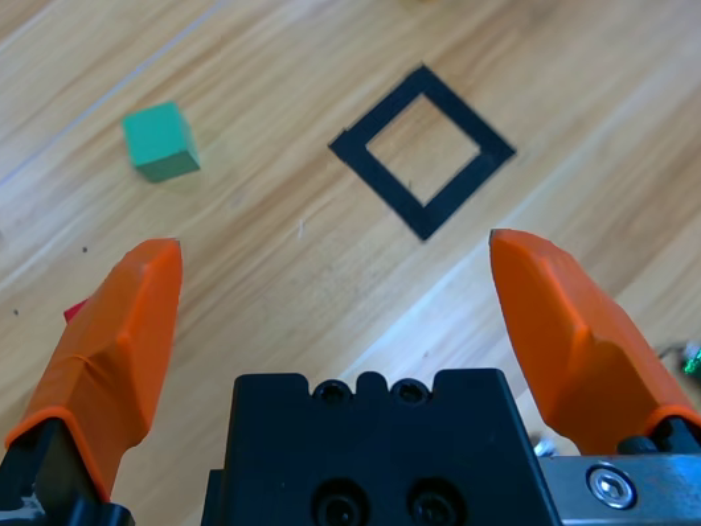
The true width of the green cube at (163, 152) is 4.5 cm.
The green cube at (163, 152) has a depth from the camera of 36.1 cm.
